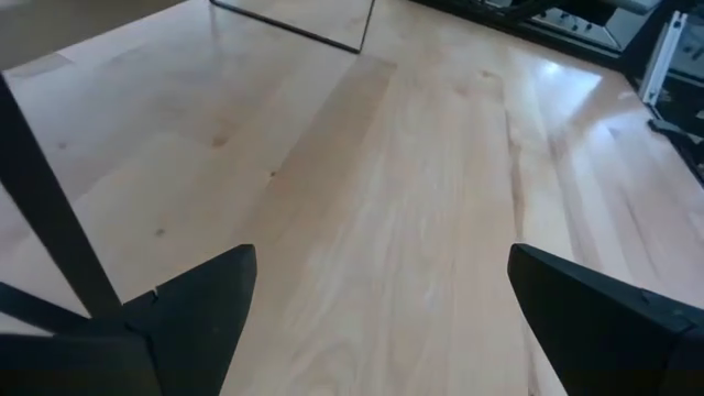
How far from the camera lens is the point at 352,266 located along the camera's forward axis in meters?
0.228

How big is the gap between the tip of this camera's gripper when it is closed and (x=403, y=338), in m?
0.110

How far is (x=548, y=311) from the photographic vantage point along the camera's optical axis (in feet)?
0.293

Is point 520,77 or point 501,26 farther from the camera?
point 501,26

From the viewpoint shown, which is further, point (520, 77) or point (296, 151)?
point (520, 77)

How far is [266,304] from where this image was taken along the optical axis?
199 millimetres

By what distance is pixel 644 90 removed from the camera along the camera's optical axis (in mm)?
562

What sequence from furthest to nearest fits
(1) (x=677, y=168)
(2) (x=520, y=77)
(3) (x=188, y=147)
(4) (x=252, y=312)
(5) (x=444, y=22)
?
(5) (x=444, y=22) → (2) (x=520, y=77) → (1) (x=677, y=168) → (3) (x=188, y=147) → (4) (x=252, y=312)

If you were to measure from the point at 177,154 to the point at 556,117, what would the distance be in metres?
0.425

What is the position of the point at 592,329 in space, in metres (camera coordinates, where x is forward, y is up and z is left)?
(0.076, -0.027, -0.051)

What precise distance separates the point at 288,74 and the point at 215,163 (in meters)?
0.155

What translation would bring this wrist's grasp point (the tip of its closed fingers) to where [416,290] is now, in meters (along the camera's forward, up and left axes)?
(0.115, -0.037, -0.029)

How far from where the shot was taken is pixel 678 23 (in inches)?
22.17

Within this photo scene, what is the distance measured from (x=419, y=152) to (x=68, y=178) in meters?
0.266

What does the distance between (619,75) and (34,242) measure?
2.613 feet

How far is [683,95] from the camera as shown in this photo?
25.00 inches

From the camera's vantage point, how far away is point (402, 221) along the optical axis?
0.865 feet

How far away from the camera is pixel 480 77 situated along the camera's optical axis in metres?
0.472

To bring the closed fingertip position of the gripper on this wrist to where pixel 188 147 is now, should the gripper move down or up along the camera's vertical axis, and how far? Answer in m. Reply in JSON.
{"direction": "up", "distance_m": 0.060}

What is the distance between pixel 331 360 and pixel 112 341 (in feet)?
0.486

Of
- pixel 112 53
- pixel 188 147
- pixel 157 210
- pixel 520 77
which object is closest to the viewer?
pixel 157 210

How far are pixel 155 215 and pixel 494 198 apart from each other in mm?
258

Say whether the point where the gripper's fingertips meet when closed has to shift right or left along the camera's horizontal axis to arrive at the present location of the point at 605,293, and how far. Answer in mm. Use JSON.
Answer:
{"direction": "right", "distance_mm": 42}

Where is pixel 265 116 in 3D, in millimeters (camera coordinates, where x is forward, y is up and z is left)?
(316, 76, 79)

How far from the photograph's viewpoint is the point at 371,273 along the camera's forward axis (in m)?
0.227

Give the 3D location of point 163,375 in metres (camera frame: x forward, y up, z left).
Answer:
(0.063, -0.031, 0.035)

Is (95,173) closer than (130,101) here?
Yes
